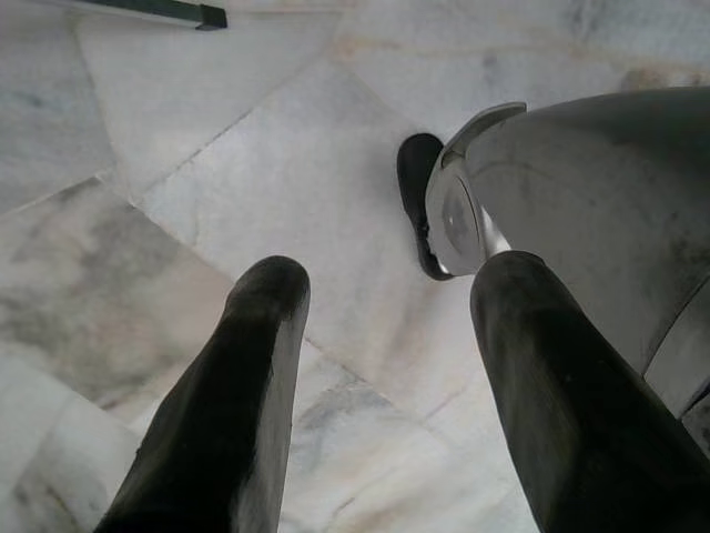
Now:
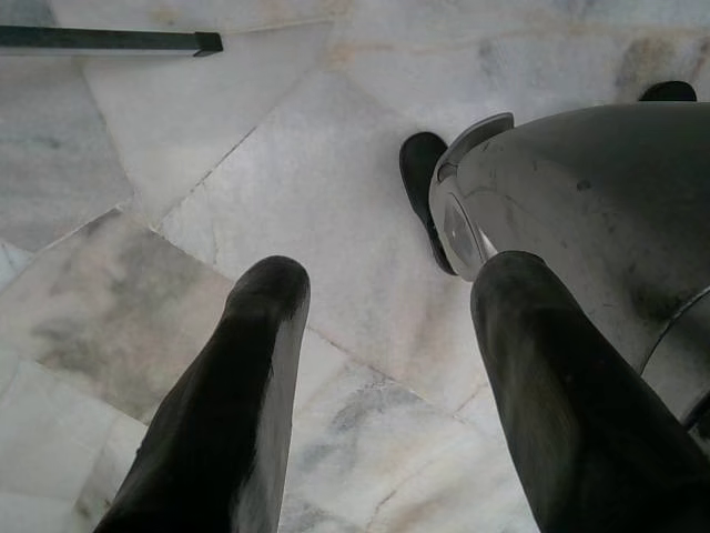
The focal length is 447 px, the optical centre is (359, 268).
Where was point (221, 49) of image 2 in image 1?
[225, 26]
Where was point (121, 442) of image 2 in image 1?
[73, 425]
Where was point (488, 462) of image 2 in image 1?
[452, 473]
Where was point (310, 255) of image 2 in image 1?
[294, 247]
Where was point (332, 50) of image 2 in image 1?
[338, 41]
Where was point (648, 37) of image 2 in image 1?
[644, 68]
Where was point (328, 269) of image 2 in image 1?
[311, 262]
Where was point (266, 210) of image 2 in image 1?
[254, 196]
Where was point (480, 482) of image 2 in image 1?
[442, 493]
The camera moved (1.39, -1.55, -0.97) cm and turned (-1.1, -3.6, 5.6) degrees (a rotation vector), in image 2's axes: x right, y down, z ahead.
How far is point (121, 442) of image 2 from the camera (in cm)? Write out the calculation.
In image 1: (73, 425)
Lens distortion: small
Corrected for the turn = (73, 425) rotated by (1.1, 3.6, -5.6) degrees = (128, 435)
Disparity in x = 128 - 121 = 7 px, too small to triangulate
Estimated depth: about 69.2 cm
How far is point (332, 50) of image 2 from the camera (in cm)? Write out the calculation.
In image 1: (338, 41)
Lens distortion: small
Corrected for the turn = (338, 41) rotated by (1.1, 3.6, -5.6) degrees = (343, 32)
Disparity in y = 32 - 50 = -18 px
Pixels from centre = 32 - 268 = -236 px
Depth = (focal length * move down - pixels from centre * move ahead) / disparity = (447 * (-1.55) - (-236) * (-0.97)) / (-18) = (-692.85 - 228.92) / (-18) = -921.77 / (-18) = 51.2 cm
